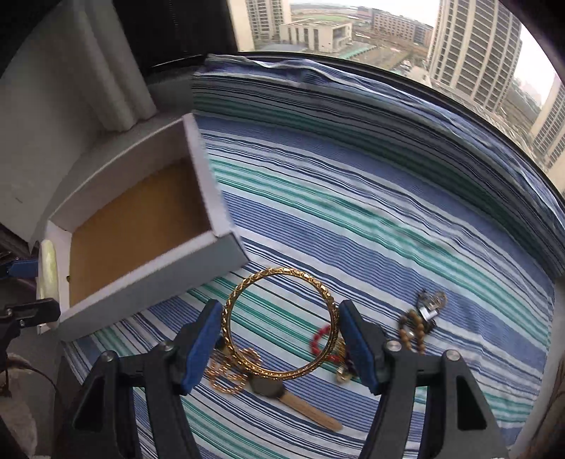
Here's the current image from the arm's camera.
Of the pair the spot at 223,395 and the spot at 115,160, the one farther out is the spot at 115,160.
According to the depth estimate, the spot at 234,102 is 435 mm from the camera.
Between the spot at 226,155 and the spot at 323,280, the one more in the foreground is the spot at 323,280.
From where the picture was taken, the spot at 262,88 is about 375 mm away.
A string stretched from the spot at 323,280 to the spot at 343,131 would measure 295 mm.
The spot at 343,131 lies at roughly 380 mm from the camera.
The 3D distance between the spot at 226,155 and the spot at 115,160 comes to 249 mm.
